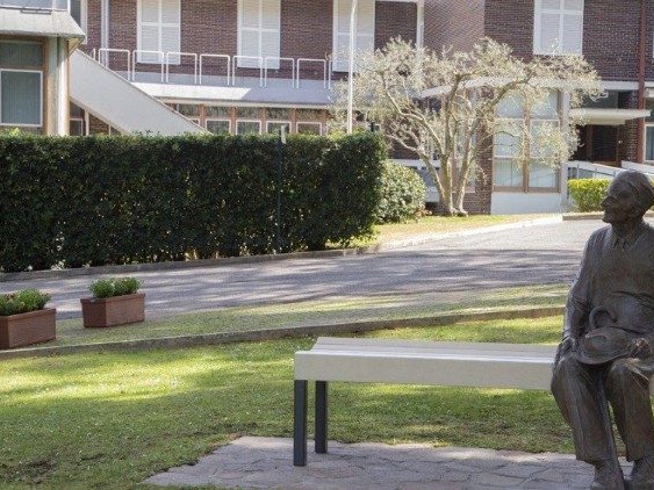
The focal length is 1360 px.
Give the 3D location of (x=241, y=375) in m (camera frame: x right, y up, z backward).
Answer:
(-0.71, -1.08, -11.30)

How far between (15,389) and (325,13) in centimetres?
3494

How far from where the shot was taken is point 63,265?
24618 mm

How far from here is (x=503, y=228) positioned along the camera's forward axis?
3118cm

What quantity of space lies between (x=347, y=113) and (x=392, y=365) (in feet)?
93.8

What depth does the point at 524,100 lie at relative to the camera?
35821 millimetres

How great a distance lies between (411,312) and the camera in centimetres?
1456

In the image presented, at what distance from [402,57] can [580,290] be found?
30194 mm

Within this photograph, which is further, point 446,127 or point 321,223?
point 446,127

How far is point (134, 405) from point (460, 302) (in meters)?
6.60

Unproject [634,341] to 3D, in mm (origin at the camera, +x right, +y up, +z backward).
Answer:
(1597, -503, -7032)

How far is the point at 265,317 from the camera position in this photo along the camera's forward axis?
15.0 metres

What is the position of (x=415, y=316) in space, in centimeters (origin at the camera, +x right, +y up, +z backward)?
(90, -73, -1388)

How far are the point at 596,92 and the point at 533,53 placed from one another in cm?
308

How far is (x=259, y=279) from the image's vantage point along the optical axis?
21.5 meters

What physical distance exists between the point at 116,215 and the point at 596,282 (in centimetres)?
1840

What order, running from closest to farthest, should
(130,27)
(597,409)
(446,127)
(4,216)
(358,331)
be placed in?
(597,409) → (358,331) → (4,216) → (446,127) → (130,27)

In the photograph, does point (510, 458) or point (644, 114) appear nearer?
point (510, 458)

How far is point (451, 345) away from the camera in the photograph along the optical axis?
8.27 metres

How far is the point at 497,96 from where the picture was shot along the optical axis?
3468 cm

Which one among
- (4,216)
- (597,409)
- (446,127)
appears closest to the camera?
(597,409)

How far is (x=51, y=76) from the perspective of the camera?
3118 centimetres

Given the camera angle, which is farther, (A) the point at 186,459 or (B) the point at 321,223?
(B) the point at 321,223
